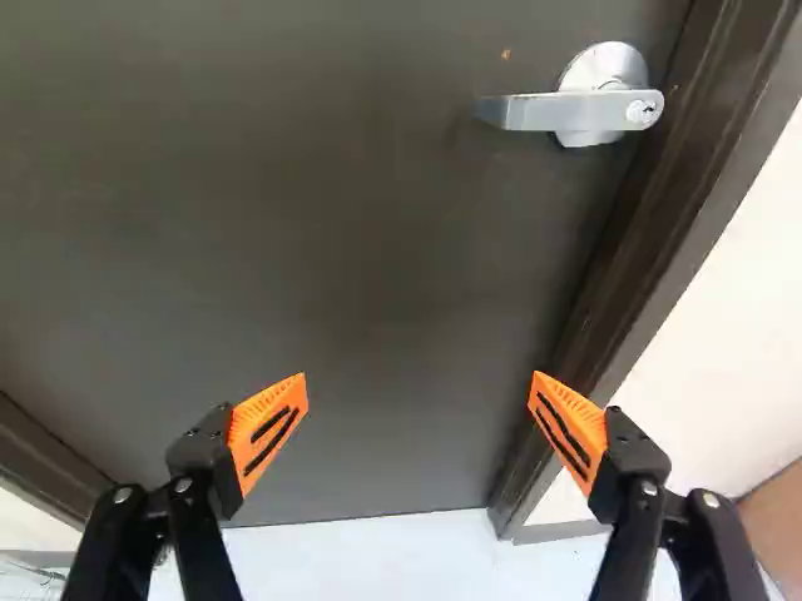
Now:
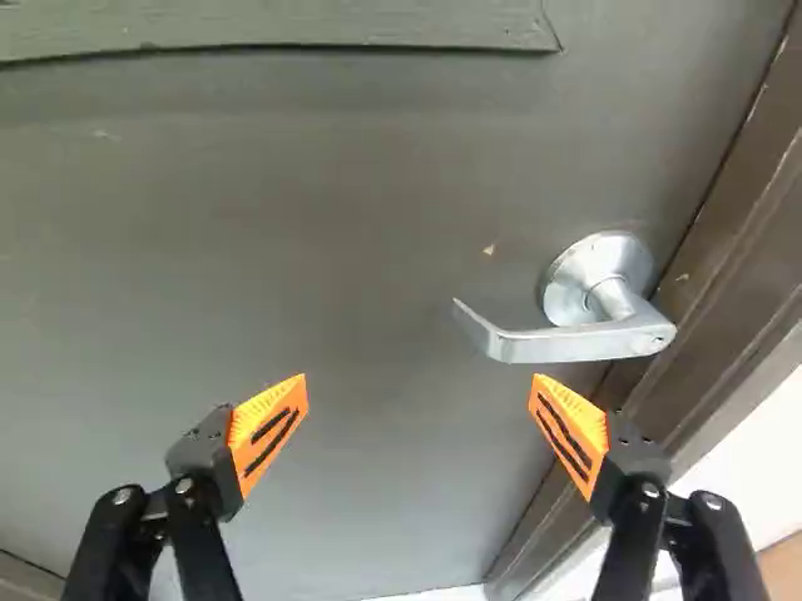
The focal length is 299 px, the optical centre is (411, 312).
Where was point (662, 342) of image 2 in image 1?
[652, 114]
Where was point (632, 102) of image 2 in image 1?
out of view
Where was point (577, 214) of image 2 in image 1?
[580, 19]
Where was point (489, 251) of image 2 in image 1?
[505, 55]
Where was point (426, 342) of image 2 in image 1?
[448, 164]
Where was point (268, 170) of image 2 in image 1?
out of view
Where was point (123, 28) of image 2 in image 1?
out of view
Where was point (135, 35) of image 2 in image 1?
out of view
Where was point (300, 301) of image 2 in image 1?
[341, 106]
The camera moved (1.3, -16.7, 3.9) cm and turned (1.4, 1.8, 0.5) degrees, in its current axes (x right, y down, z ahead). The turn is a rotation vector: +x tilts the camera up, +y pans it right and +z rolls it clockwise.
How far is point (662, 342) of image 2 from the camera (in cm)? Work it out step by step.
Match in image 1: (652, 114)
Lens distortion: small
With the camera's turn undone = (652, 114) rotated by (-1.4, -1.8, -0.5) degrees = (632, 127)
Shift in y = 127 − 342 = -215 px
Pixels from centre = 127 − 312 = -185 px
Depth = (focal length × move down − pixels from centre × move ahead) / shift = (299 × (-16.7) − (-185) × 3.9) / (-215) = (-4993.3 − (-721.5)) / (-215) = -4271.8 / (-215) = 19.9 cm
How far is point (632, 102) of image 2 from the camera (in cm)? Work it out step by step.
Match in image 1: out of view, so can't triangulate
Depth by eye ≈ 17.0 cm
